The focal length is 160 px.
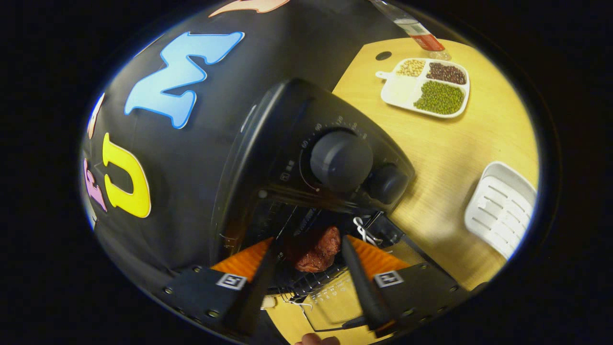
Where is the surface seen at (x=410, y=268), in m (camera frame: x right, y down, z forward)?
(0.065, 0.065, 0.062)

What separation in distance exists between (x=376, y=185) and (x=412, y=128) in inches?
5.29

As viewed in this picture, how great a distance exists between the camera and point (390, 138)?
0.104 metres

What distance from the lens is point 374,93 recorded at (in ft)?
0.758

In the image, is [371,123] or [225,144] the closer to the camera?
[371,123]

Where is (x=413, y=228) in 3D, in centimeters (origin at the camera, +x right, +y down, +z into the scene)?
(13.1, 7.3, 14.5)

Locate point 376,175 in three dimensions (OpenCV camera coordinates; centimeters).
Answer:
(5.5, 0.0, 11.2)

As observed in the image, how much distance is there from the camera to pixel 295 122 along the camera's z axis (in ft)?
0.224

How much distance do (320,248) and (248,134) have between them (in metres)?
0.148

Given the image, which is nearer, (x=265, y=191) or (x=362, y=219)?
(x=265, y=191)

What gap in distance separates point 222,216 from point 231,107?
12.83 inches

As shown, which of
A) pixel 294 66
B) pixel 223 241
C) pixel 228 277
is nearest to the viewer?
pixel 228 277

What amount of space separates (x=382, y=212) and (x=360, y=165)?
105mm

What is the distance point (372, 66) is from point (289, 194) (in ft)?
1.206

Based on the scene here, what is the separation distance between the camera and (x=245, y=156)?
0.223 ft

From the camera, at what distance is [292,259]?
159mm

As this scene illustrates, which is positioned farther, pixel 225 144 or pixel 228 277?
pixel 225 144

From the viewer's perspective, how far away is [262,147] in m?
0.068

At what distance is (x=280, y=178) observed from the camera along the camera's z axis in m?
0.080

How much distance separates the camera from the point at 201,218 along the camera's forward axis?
0.391m

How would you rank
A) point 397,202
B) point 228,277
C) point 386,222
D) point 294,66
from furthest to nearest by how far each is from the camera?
point 294,66 → point 397,202 → point 386,222 → point 228,277

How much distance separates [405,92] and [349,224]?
9.24 inches

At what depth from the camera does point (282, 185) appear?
83 millimetres
